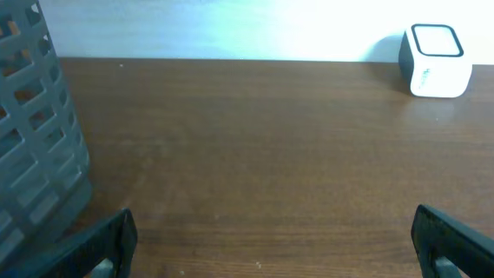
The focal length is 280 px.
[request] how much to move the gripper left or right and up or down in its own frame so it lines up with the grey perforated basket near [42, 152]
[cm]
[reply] 18.8 centimeters left, 4.9 centimeters down
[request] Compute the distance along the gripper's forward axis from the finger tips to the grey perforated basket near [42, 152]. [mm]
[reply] Approximately 121 millimeters
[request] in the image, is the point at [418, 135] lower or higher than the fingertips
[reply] Higher
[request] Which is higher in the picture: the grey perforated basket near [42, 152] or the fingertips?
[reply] The grey perforated basket near [42, 152]
